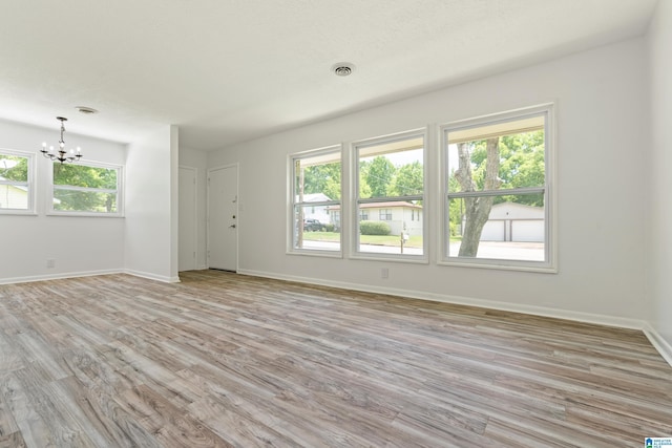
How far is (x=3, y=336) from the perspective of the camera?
244 centimetres

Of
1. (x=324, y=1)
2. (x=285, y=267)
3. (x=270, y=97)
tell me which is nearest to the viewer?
(x=324, y=1)

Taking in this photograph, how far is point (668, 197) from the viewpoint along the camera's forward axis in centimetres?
208

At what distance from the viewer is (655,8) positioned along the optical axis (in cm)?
229

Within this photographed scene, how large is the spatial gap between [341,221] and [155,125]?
340cm

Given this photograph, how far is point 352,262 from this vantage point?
4.38 m

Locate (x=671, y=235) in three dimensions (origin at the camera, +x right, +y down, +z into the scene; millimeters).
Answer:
(2210, 76, 2021)

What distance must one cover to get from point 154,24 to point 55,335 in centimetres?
263

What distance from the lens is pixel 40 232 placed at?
501 centimetres

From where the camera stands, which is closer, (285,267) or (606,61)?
(606,61)

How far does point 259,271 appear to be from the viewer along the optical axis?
552 cm

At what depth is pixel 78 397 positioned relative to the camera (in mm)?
1562

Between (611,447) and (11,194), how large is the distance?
7.23 m

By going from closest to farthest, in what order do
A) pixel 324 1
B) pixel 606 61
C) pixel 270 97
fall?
pixel 324 1 < pixel 606 61 < pixel 270 97

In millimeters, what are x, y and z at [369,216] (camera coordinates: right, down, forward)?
(472, -105, 4375)

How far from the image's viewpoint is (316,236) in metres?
4.94

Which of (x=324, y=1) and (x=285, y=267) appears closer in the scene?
(x=324, y=1)

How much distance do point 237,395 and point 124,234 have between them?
5.72 meters

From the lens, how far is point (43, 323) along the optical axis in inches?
109

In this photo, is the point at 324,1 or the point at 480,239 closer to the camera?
the point at 324,1

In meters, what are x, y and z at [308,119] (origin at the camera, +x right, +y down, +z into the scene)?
(-0.42, -1.59, 4.64)

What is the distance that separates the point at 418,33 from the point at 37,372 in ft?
11.8

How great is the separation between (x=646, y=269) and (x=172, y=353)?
3.81 metres
